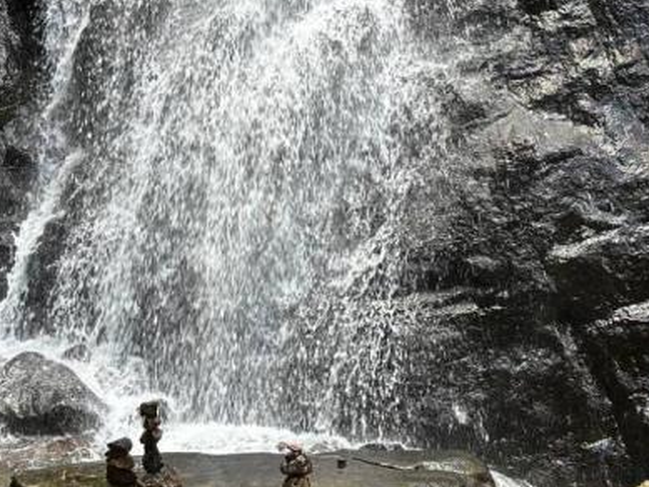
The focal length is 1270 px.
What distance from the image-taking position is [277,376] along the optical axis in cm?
1012

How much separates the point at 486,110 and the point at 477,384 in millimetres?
2184

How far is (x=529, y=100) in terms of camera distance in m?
9.98

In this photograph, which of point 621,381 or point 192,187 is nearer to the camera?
point 621,381

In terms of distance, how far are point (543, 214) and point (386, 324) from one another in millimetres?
1472

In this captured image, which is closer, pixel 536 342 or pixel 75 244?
pixel 536 342

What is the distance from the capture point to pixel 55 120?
1198 centimetres

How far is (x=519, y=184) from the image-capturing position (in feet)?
31.8

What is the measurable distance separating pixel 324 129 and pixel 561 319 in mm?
2689

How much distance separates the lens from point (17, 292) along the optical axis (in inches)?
449

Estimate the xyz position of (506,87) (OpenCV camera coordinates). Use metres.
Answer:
(1.46, -1.25, 10.13)

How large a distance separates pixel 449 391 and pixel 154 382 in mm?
2451

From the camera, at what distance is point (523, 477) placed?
9250 mm

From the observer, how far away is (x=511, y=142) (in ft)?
32.3

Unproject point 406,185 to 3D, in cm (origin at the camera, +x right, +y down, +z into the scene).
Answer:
(66, -46, 1019)

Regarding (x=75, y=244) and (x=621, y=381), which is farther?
(x=75, y=244)

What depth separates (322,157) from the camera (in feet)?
34.9

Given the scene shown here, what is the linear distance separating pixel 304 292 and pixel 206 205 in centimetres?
126

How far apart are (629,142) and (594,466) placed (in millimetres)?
2420

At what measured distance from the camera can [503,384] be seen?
371 inches

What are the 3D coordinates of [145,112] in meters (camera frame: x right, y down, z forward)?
(-1.58, -1.18, 11.52)
